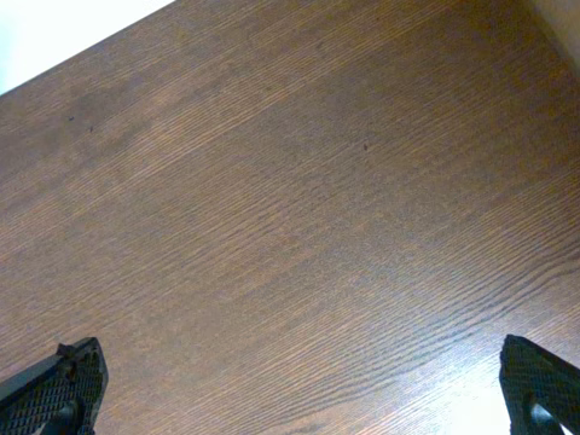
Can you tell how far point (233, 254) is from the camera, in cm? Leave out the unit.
36.0
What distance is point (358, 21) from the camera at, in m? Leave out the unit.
0.384
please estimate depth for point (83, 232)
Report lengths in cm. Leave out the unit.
36.9
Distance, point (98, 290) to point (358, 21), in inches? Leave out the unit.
14.1
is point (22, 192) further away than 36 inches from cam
No
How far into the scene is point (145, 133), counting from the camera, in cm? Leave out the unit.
37.9
